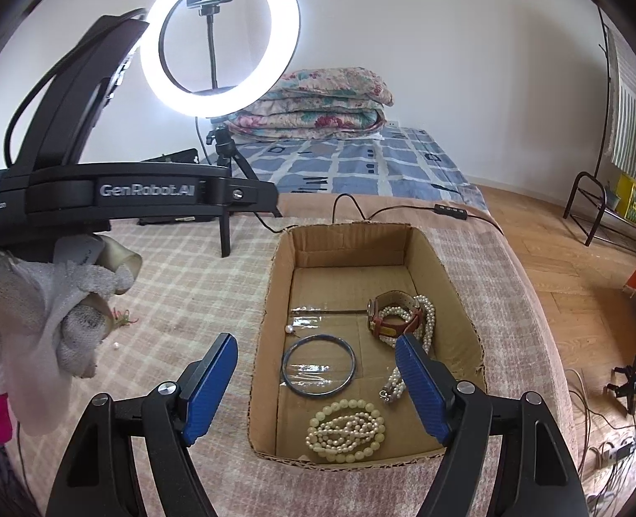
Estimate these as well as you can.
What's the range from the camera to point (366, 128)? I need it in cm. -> Approx. 95.6 centimetres.
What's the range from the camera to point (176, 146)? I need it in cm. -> Approx. 82.9 centimetres.
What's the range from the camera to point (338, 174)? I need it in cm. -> Approx. 66.9 centimetres.
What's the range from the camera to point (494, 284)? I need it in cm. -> Approx. 29.1 centimetres.
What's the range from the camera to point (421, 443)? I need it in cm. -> Approx. 15.7 centimetres.
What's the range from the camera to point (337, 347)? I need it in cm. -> Approx. 24.3 centimetres.
